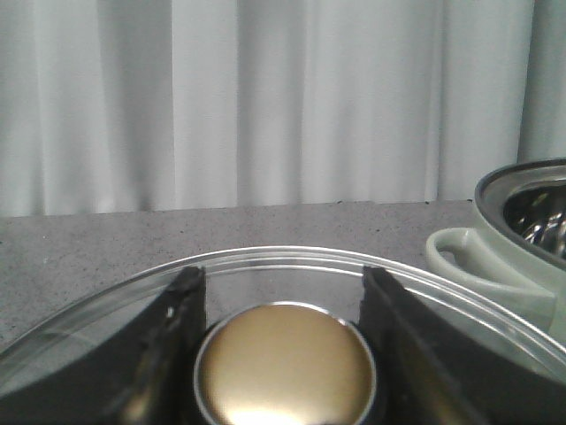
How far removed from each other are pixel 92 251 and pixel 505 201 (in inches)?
17.31

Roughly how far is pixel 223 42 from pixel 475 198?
15.58 inches

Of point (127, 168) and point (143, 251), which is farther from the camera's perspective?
point (127, 168)

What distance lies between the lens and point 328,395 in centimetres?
8.4

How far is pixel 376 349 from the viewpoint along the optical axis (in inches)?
3.89

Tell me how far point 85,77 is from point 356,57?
1.160 feet

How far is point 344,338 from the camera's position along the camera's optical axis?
0.308 feet

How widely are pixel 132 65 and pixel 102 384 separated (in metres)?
0.568

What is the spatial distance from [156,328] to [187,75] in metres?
0.532

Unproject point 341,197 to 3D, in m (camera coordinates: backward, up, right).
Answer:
(-0.649, -0.003, 0.087)

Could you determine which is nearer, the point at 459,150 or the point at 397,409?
the point at 397,409

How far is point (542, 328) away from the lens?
0.659 ft

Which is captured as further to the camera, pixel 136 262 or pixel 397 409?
pixel 136 262

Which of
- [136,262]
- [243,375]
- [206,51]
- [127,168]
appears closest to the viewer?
[243,375]

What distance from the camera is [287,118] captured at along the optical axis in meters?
0.609

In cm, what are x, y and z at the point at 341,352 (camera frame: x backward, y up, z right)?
(-9.1, -3.3, 1.2)

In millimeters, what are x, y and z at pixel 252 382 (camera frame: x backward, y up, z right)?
(-85, -36, -6)

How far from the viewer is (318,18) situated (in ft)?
1.862

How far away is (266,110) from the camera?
1.981ft

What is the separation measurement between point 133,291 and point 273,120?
41.8 cm

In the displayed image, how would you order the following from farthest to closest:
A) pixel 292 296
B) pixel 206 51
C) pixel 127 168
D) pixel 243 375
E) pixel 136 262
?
1. pixel 127 168
2. pixel 206 51
3. pixel 136 262
4. pixel 292 296
5. pixel 243 375

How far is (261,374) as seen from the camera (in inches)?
3.40

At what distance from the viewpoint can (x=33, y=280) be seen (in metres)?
0.459
